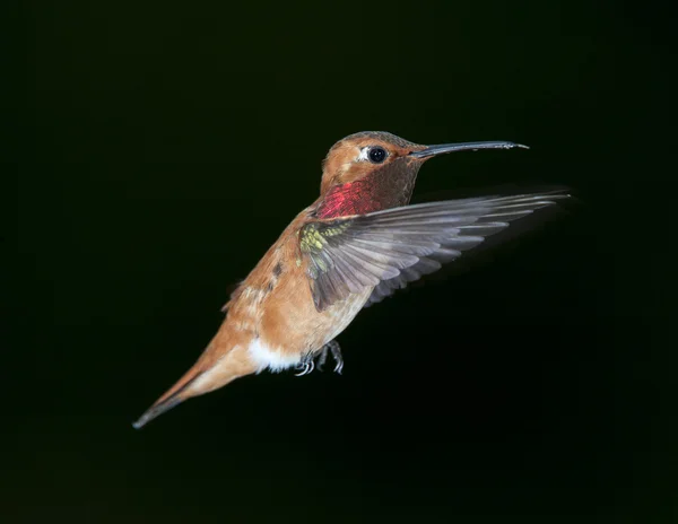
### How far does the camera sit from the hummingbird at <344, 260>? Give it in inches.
6.5

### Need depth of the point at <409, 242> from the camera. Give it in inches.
6.4

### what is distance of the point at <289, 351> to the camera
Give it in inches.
7.3

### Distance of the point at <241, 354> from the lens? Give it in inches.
7.4

